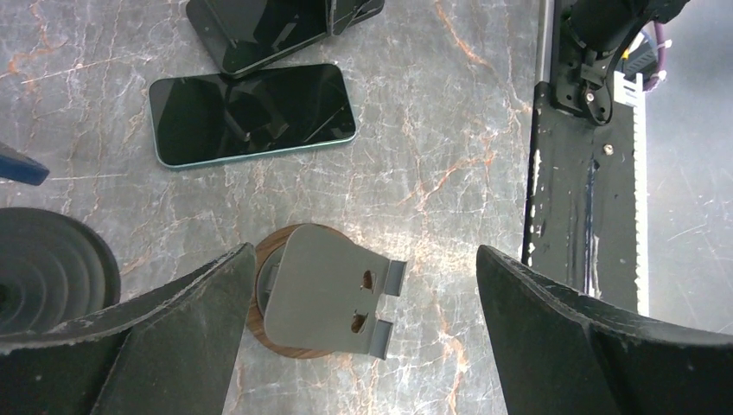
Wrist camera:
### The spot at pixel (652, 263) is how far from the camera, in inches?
roughly 13.8 in

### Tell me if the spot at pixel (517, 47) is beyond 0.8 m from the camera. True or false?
false

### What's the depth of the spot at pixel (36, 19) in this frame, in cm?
roughly 26.7 cm

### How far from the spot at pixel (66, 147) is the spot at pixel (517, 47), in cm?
roughly 39.6 cm

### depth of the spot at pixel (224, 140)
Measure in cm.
roughly 27.4 cm

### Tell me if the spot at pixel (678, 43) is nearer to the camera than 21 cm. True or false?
false

